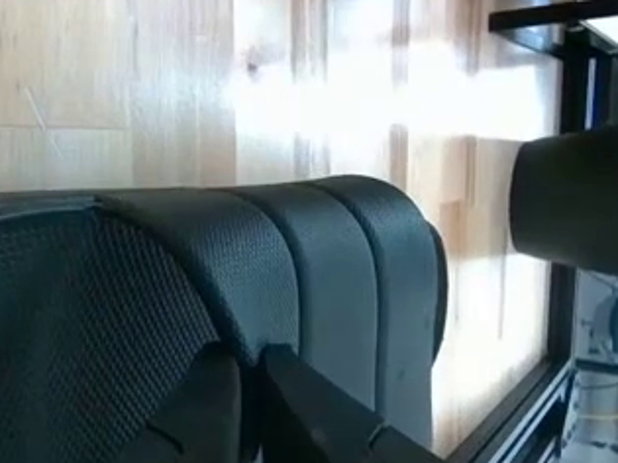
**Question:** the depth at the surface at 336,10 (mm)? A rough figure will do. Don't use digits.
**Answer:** Two hundred fifty-one millimetres

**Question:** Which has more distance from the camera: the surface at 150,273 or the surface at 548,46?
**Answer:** The surface at 548,46

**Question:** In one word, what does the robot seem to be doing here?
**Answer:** Grasping

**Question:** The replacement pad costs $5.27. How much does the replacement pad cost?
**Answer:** $5.27

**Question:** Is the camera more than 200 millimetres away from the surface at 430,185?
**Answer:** Yep

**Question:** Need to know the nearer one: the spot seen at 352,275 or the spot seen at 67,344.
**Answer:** The spot seen at 67,344

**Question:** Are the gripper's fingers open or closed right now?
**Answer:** The gripper looks closed or nearly closed, with its fingertips close together.

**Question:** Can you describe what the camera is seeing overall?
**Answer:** A large dark item with a textured surface and smooth, rounded bands fills the lower left, with the dark gripper fingers reaching over it. Behind it is a light wooden surface with bright glare. Along the right side there are a dark rounded object and a black frame.

